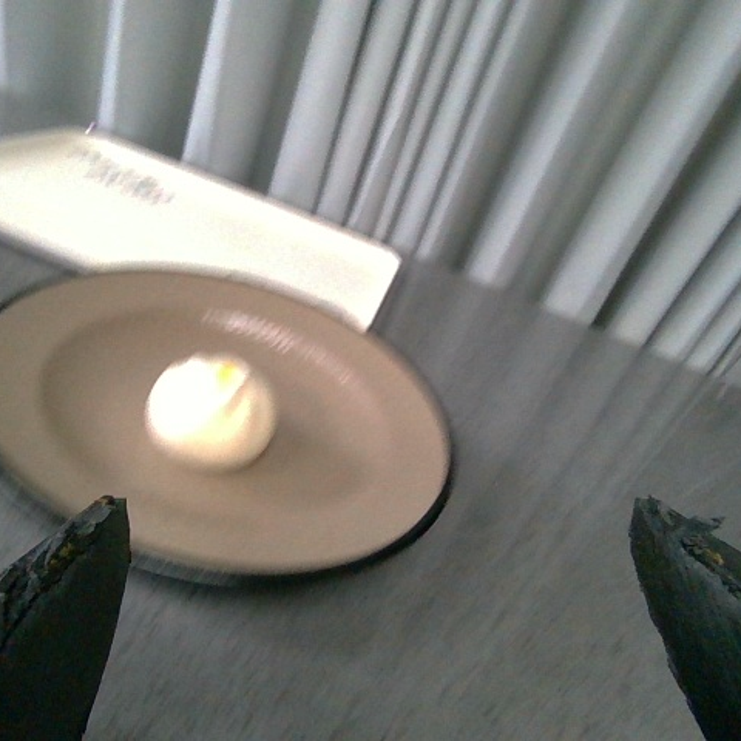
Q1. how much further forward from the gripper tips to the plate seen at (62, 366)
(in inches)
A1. Ignoring sideways offset, the plate seen at (62, 366) is ahead of the fingertips along the gripper's axis by 6.8 inches.

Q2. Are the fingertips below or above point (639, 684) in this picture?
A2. In the picture, the fingertips are above point (639, 684).

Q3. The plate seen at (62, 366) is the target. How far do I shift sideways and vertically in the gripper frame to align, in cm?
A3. To center the plate seen at (62, 366) on the tool axis, the gripper moves 12.7 centimetres to the left and 6.8 centimetres down.

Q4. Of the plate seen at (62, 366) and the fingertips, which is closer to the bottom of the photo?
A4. The fingertips are closer to the bottom edge than the plate seen at (62, 366).

